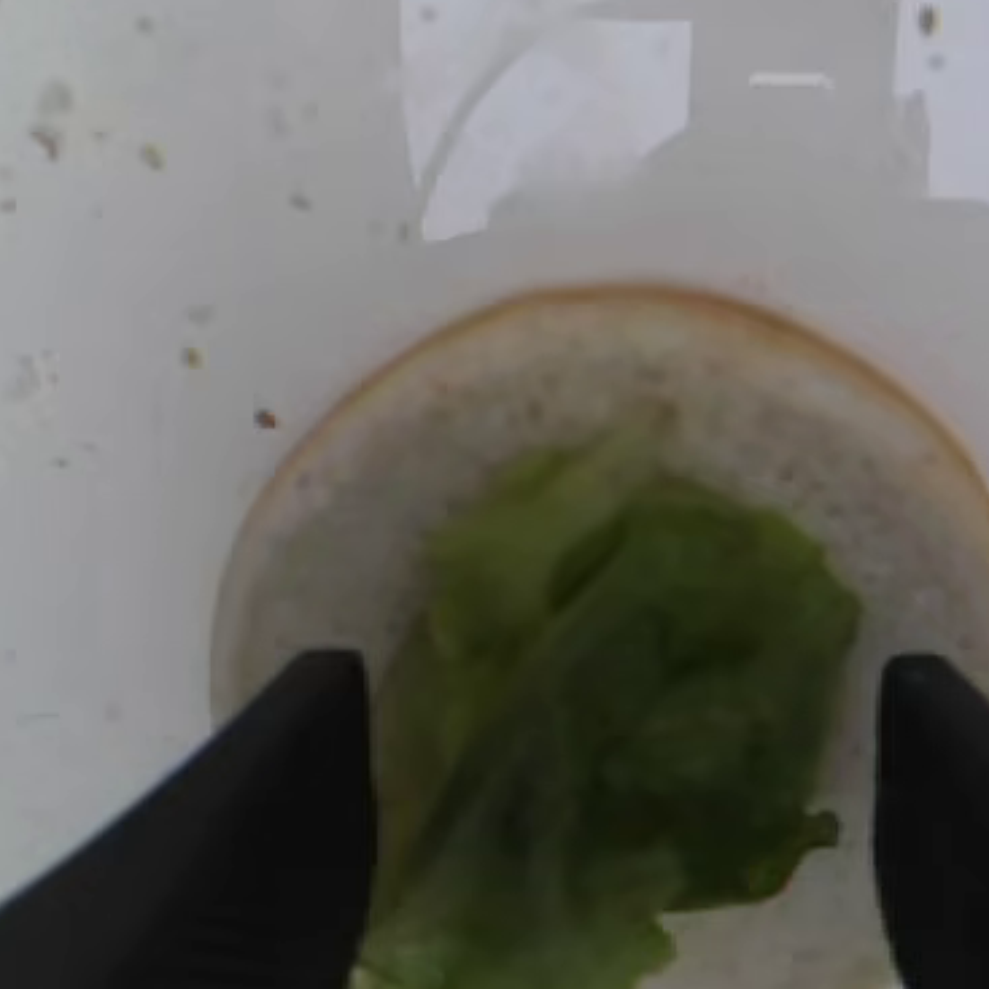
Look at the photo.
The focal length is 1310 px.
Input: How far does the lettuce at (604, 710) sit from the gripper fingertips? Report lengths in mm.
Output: 9 millimeters
